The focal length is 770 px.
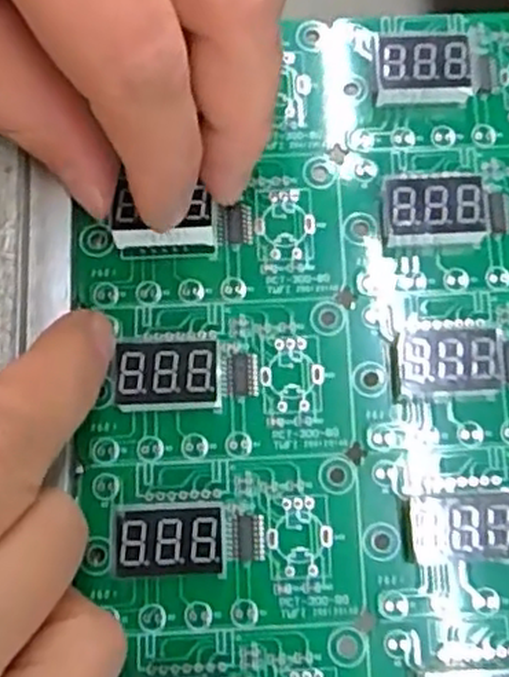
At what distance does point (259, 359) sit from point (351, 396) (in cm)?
2.3

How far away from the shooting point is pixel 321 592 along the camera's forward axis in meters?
0.16

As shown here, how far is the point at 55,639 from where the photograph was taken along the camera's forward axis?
0.449 feet

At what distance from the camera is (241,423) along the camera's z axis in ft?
0.57

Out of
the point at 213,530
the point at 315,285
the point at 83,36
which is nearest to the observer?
the point at 83,36

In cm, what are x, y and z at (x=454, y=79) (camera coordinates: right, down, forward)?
(4.8, -6.1, 18.7)

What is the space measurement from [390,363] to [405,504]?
3.2 centimetres

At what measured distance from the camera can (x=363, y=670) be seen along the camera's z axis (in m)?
0.16

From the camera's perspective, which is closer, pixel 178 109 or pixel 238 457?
pixel 178 109

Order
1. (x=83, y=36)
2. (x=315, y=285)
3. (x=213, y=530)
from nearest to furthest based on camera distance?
(x=83, y=36) → (x=213, y=530) → (x=315, y=285)

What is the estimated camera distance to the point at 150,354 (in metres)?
0.17

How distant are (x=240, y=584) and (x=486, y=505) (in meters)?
0.06

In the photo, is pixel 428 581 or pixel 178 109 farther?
pixel 428 581

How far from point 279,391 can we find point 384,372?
0.02 m

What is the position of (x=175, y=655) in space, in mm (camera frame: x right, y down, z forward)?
(-17, 68, 161)

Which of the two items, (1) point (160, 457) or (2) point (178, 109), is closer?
(2) point (178, 109)

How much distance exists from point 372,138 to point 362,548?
98mm

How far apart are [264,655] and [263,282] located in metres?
0.08

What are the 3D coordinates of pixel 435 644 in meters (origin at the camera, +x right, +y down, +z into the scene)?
(0.039, 0.066, 0.160)

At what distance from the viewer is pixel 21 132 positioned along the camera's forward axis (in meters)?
0.16

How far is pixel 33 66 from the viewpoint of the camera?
157 millimetres

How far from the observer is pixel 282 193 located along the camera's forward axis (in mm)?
189

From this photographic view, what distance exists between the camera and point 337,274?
18.3 centimetres
